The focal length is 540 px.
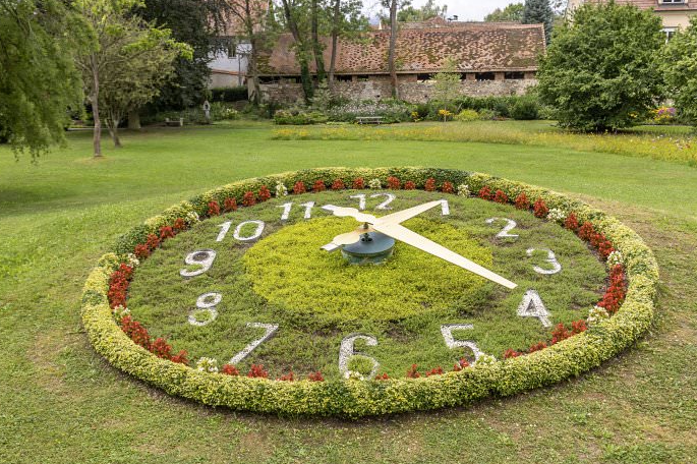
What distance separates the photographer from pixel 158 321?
7.23 metres

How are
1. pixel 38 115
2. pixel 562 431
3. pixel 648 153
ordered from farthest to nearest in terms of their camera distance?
pixel 648 153 → pixel 38 115 → pixel 562 431

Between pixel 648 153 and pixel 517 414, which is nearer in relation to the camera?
pixel 517 414

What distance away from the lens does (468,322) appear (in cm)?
687

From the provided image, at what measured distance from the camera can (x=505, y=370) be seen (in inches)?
214

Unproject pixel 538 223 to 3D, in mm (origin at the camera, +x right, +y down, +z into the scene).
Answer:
(3338, -157, 9414)

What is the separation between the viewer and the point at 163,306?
7.53 meters

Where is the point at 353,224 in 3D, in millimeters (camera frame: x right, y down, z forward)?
(92, -146, 9838)

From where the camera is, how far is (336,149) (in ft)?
77.8

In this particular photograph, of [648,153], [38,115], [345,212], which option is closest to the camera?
[345,212]

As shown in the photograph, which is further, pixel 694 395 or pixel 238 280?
pixel 238 280

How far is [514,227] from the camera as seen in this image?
9.31 meters

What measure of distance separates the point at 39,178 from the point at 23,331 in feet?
47.7

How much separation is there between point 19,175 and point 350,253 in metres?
17.9

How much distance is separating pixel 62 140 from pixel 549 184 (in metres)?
13.7

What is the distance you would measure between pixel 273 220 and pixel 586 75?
72.9 feet

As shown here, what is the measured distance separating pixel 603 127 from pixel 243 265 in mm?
26252

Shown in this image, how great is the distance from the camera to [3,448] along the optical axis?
515cm

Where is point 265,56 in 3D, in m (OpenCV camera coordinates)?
(-7.71, -16.22, 48.81)

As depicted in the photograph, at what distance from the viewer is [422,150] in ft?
72.8

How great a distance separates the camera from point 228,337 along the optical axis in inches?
267

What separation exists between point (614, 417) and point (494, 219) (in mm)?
4961

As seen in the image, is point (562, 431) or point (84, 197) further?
point (84, 197)
